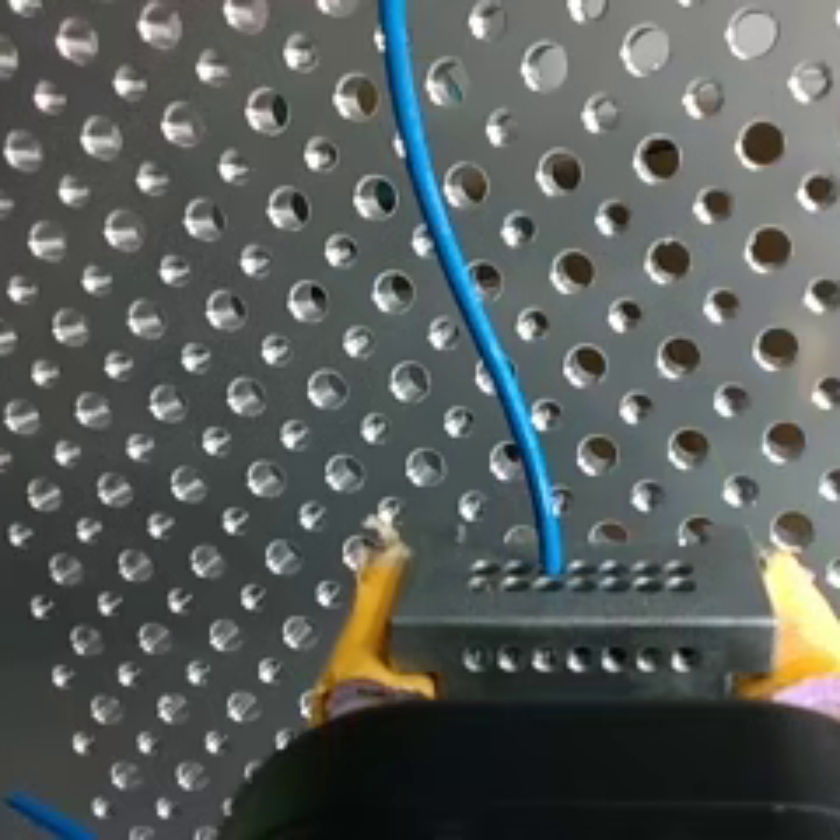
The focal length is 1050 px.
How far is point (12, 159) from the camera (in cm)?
23.7
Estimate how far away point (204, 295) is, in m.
0.237
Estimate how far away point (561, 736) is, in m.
0.081
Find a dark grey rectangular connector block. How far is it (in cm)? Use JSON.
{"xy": [645, 628], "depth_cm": 10.8}
